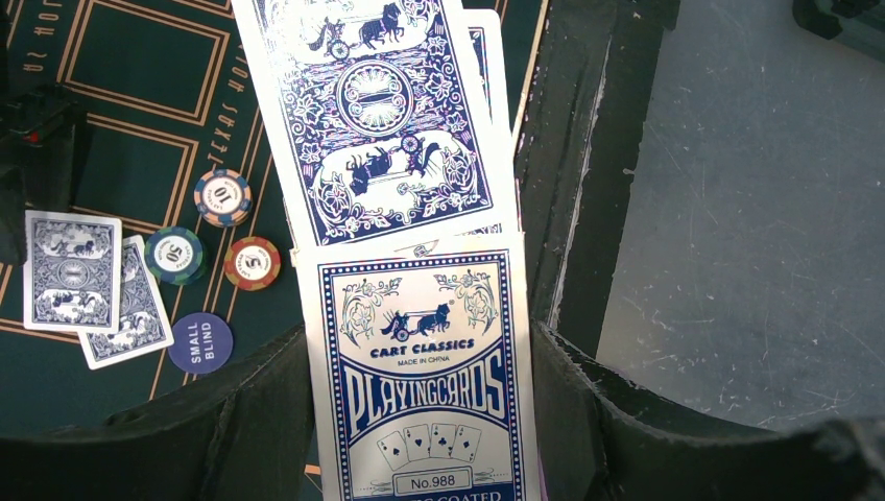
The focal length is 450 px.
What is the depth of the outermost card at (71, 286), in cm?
33.5
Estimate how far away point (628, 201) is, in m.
0.409
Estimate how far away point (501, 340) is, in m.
0.132
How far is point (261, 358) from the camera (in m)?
0.104
